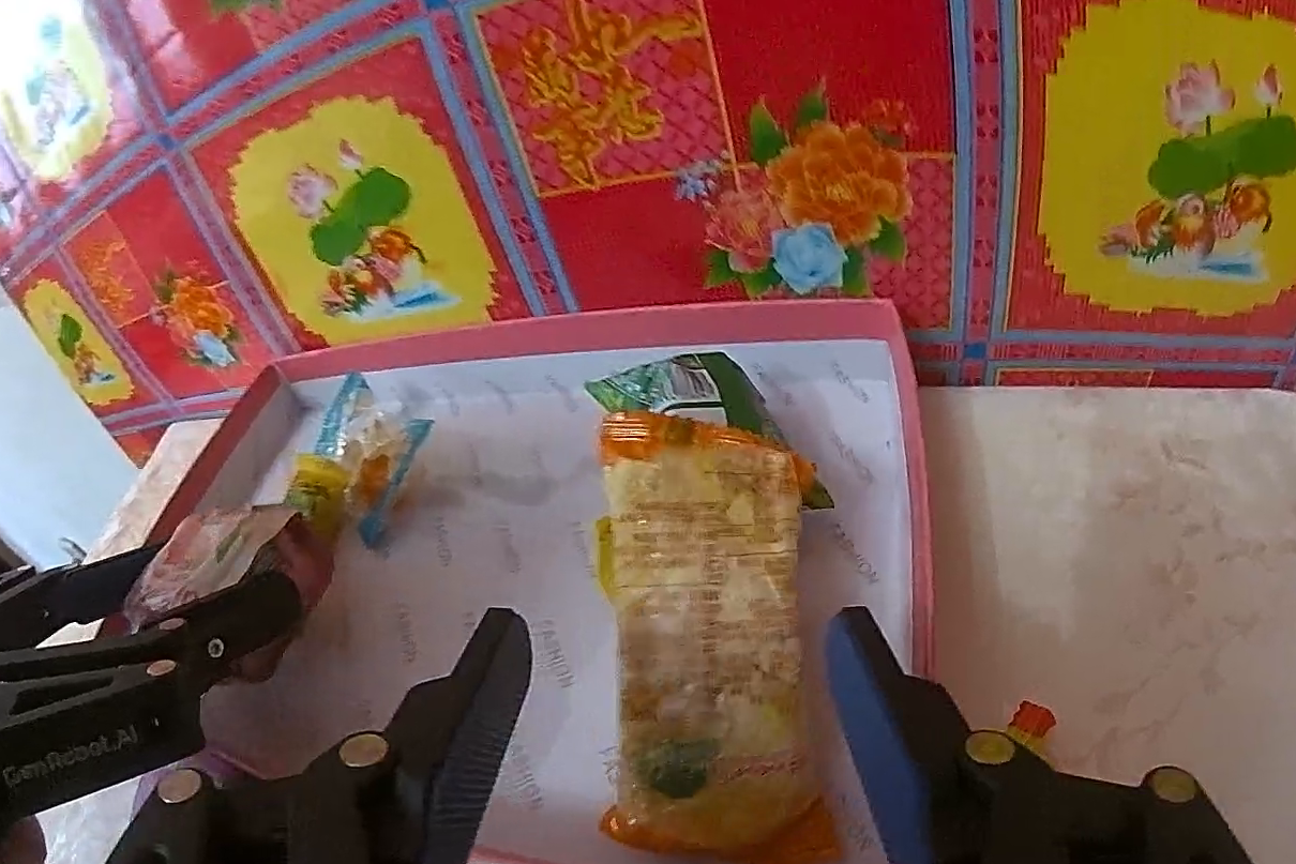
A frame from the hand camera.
required jaw opening for the orange cracker packet near (703, 504) (millimeters)	38
farthest of the pouch near (199, 558) and the pale table near (1217, 590)	pouch
camera depth of the box near (917, 536) (millimeters)	143
